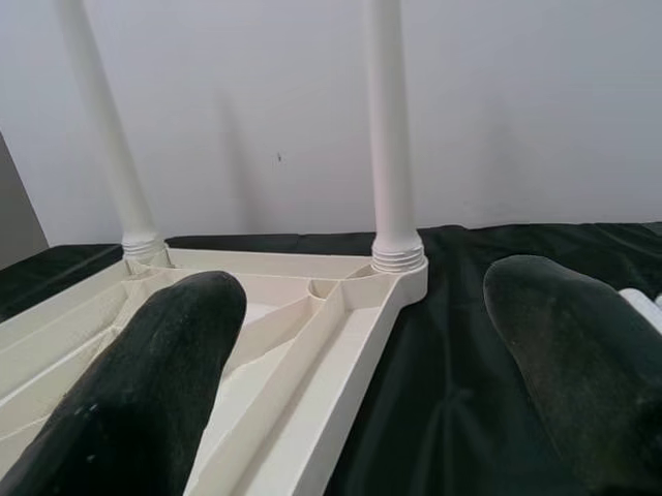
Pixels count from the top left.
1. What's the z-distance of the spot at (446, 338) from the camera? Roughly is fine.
Somewhere near 33cm.
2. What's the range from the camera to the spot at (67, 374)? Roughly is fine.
32cm from the camera.
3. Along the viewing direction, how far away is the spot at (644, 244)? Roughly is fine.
About 45cm.
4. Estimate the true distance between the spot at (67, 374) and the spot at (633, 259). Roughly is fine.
That's roughly 53cm.
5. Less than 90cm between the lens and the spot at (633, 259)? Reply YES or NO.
YES
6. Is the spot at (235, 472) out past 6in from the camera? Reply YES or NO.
YES
